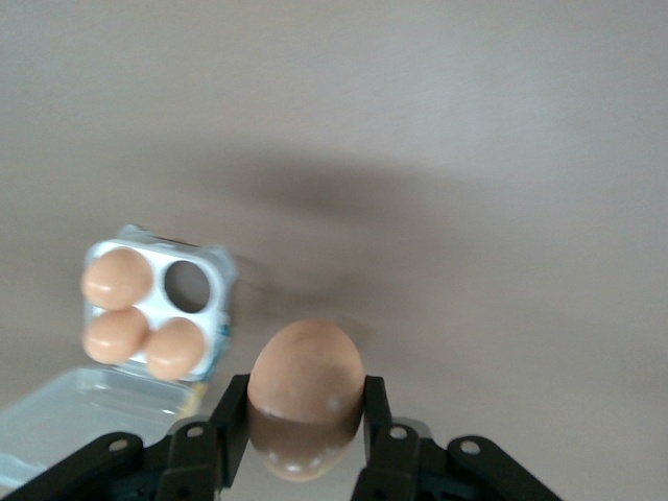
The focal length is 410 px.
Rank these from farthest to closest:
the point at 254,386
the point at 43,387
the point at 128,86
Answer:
the point at 43,387, the point at 128,86, the point at 254,386

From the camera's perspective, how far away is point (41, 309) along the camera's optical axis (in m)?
0.351

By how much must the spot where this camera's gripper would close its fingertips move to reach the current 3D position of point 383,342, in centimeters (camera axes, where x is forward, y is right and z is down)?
(15.4, 4.8, 1.2)

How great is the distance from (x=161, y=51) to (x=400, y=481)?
304 mm

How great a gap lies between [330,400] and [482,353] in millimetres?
209

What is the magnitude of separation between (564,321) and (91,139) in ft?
1.248

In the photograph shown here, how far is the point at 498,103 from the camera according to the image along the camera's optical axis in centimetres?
26.3

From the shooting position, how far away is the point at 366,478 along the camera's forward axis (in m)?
0.091

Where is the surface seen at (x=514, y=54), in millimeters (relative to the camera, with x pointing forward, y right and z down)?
(254, 113, -125)

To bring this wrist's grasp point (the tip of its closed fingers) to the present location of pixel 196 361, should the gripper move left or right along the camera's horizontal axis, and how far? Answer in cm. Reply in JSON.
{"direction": "left", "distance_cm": 9.2}

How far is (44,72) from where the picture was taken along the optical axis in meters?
0.295

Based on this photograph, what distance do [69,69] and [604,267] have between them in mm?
411

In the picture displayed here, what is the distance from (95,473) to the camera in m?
0.098

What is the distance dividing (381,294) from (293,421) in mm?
183

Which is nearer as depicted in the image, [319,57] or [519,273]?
[319,57]

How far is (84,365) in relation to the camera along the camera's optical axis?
361mm

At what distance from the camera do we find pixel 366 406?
13.5 centimetres

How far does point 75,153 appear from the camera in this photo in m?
0.309

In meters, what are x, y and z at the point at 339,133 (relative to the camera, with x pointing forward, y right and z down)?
(0.280, 0.002, -0.083)

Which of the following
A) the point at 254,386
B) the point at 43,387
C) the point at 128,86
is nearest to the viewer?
the point at 254,386

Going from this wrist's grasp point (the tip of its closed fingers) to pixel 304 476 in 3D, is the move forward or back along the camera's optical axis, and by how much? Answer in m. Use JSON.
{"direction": "back", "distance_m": 0.027}

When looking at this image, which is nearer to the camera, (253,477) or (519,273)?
(519,273)

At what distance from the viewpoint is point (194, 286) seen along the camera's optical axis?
30.4 cm

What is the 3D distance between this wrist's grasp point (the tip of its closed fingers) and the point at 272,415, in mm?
32

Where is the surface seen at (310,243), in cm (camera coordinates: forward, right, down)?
(30.4, -2.0, -0.6)

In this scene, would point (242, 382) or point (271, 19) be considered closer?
point (242, 382)
